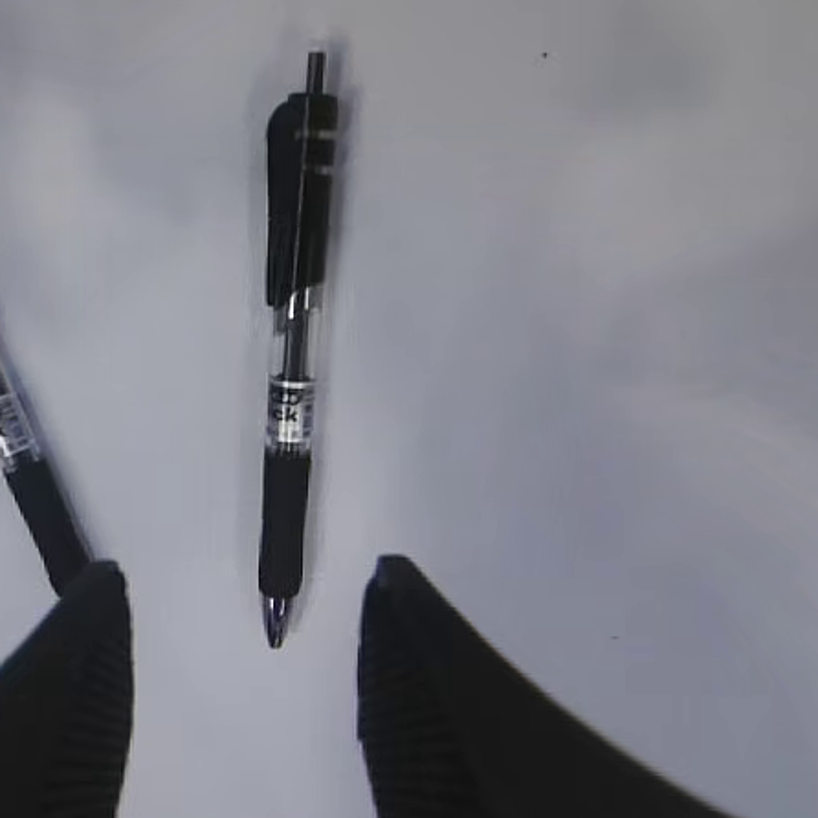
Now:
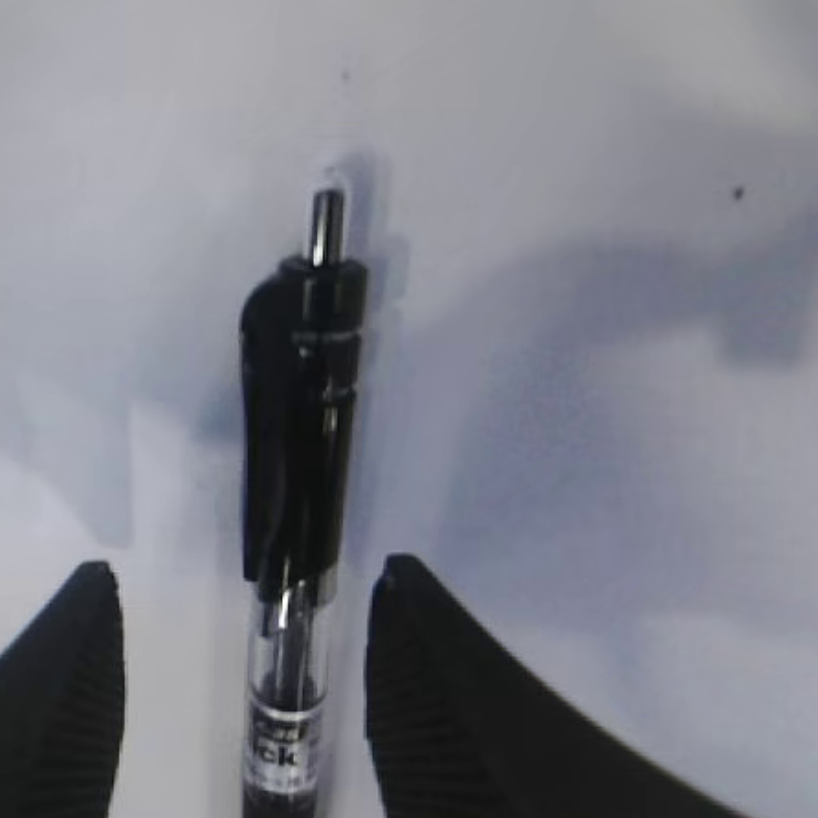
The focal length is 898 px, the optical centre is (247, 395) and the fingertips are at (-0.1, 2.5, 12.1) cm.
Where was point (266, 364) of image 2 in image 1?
[280, 152]
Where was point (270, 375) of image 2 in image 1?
[282, 160]
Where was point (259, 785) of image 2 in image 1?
[274, 439]
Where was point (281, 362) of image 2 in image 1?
[289, 151]
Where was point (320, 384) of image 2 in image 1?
[311, 161]
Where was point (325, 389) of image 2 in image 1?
[314, 165]
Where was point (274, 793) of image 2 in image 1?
[283, 443]
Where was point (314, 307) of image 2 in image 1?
[308, 116]
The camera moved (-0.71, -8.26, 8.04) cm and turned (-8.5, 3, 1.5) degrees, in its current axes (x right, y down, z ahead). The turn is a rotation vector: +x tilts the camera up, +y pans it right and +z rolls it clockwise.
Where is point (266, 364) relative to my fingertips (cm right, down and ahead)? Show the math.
In image 1: (280, 152)
Lens distortion: small
Corrected for the turn = (280, 152) rotated by (8.5, -3, -1.5) degrees = (225, 2)
Disparity in y = 2 − 364 = -362 px
Pixels from centre = 2 − 395 = -393 px
Depth = (focal length × move down − pixels from centre × move ahead) / disparity = (898 × (-8.26) − (-393) × 8.04) / (-362) = (-7417.48 − (-3159.72)) / (-362) = -4257.76 / (-362) = 11.8 cm
Right of the camera = (x − centre x) × depth / focal length = (266 − 247) × 11.8 / 898 = 0.2 cm
Down from the camera = (y − centre y) × depth / focal length = (364 − 395) × 11.8 / 898 = -0.4 cm
Offset = (right, down, depth) − fingertips = (0.2, -0.4, 11.8) − (-0.1, 2.5, 12.1) = (0.3, -2.9, -0.3) cm
If I closed now, would that point be between the fingertips? no
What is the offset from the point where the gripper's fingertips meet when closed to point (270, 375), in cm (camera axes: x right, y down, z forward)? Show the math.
In image 1: (282, 160)
Lens distortion: small
Corrected for the turn = (282, 160) rotated by (8.5, -3, -1.5) degrees = (227, 11)
Disparity in y = 11 − 375 = -364 px
Pixels from centre = 11 − 395 = -384 px
Depth = (focal length × move down − pixels from centre × move ahead) / disparity = (898 × (-8.26) − (-384) × 8.04) / (-364) = (-7417.48 − (-3087.36)) / (-364) = -4330.12 / (-364) = 11.9 cm
Right of the camera = (x − centre x) × depth / focal length = (270 − 247) × 11.9 / 898 = 0.3 cm
Down from the camera = (y − centre y) × depth / focal length = (375 − 395) × 11.9 / 898 = -0.3 cm
Offset = (right, down, depth) − fingertips = (0.3, -0.3, 11.9) − (-0.1, 2.5, 12.1) = (0.4, -2.8, -0.2) cm
If I closed now, would that point be between the fingertips? no
